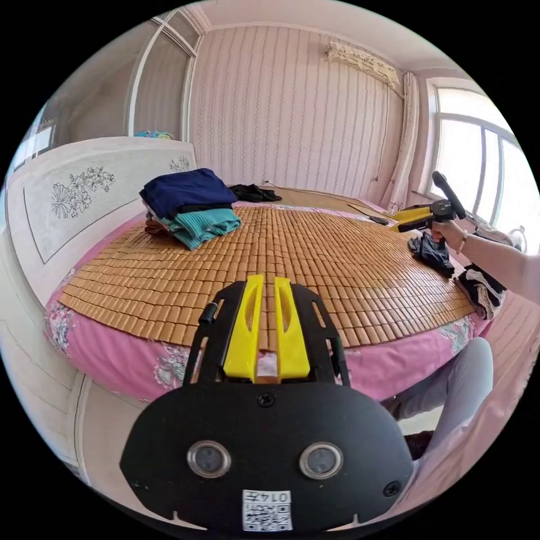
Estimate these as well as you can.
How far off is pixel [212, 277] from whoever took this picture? 14.3 in
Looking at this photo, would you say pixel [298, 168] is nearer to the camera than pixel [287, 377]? no
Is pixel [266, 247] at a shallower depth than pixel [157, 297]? no
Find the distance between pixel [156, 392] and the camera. 6.5 in
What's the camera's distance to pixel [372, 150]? 56.3 in
